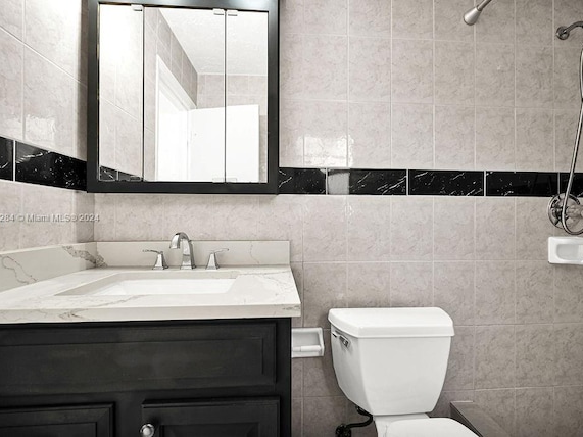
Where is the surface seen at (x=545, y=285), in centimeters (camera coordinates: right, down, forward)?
(119, 31, 170)

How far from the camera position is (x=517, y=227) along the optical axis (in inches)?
66.3

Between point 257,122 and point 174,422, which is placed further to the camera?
point 257,122

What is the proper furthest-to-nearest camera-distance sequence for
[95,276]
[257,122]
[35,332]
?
[257,122], [95,276], [35,332]

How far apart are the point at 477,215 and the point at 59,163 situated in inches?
68.2

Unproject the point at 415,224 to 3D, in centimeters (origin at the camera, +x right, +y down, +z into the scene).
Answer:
(56, 3, 164)

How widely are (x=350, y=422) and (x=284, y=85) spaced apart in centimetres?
152

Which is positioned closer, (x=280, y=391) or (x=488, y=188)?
(x=280, y=391)

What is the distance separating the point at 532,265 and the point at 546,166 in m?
0.47

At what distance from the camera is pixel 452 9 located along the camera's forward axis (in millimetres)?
1656

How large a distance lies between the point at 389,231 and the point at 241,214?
67cm

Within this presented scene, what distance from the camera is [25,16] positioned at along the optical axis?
1.13 m

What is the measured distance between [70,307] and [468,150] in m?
1.64

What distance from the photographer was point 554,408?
1.69 meters

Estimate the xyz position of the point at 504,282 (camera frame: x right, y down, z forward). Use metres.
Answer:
(0.99, 0.29, 1.68)

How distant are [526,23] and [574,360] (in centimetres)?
159

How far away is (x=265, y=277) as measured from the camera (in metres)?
1.27

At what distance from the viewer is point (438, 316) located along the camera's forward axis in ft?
4.65

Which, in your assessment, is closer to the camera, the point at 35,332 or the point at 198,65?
the point at 35,332

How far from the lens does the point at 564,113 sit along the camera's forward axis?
1.71m

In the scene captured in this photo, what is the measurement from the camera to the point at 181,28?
1.50 meters

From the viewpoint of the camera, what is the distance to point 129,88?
4.92 feet

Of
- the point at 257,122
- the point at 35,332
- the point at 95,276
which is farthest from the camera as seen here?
the point at 257,122
